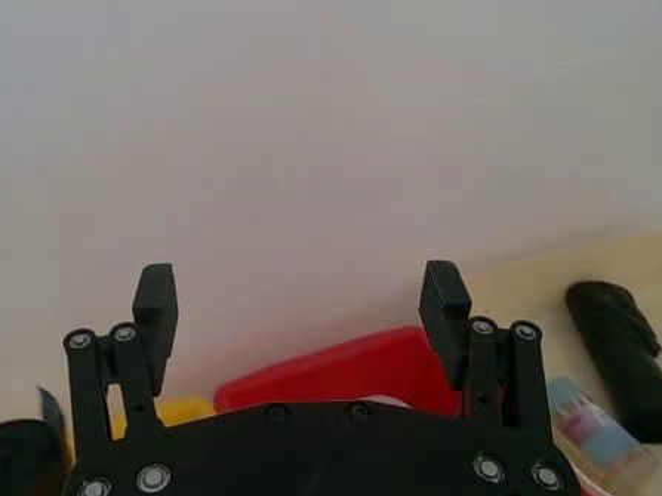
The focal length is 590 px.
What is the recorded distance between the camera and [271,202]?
1.437 ft

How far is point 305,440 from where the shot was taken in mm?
114

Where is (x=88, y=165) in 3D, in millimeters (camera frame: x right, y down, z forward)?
(-156, -53, 364)

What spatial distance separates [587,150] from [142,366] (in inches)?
20.42

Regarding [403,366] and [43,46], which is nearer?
[43,46]

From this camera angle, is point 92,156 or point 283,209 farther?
point 283,209

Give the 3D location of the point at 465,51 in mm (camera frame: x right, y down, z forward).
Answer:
(102, -149, 442)

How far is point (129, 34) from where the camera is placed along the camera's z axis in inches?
13.22

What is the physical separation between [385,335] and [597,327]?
21.6 centimetres

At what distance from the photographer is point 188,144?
0.386m

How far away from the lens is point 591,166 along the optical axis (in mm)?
574

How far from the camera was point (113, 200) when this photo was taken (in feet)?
1.257

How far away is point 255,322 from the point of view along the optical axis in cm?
48.9

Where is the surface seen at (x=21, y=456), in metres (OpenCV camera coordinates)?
(-0.143, 0.096, 0.262)

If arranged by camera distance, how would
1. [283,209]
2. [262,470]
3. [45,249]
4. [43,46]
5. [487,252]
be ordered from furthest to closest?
[487,252] > [283,209] > [45,249] > [43,46] > [262,470]

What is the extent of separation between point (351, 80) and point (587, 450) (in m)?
0.323

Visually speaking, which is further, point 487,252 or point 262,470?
point 487,252

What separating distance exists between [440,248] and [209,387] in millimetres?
241

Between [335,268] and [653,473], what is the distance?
0.946 feet

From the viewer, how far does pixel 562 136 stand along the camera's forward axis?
21.07 inches

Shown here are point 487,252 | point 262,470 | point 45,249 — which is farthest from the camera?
point 487,252

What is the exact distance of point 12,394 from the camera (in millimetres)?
418

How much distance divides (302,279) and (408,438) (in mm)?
375
